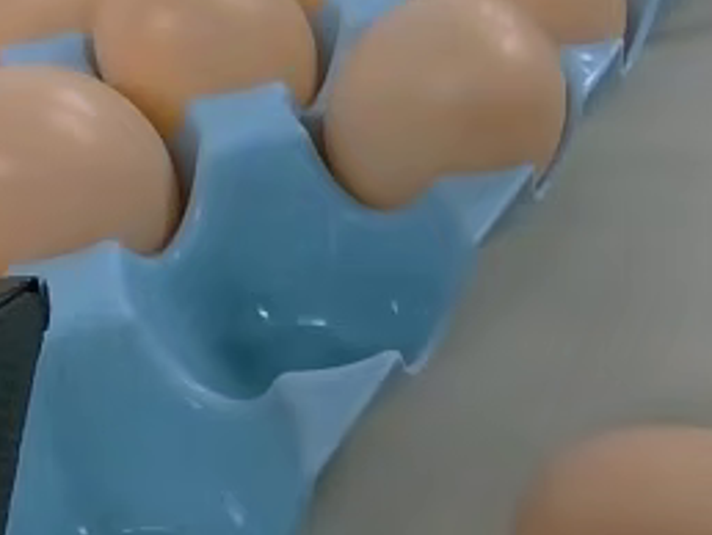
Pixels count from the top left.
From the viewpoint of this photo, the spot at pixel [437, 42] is 19.2 cm away.
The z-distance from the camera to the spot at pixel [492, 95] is 18.9 cm.
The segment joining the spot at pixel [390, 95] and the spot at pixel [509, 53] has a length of 2.2 cm.
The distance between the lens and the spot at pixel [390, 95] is 19.2 cm.
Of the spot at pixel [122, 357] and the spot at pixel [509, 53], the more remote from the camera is the spot at pixel [509, 53].
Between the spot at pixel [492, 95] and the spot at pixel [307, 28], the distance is 4.6 cm.
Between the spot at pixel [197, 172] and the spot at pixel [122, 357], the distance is 4.1 cm.
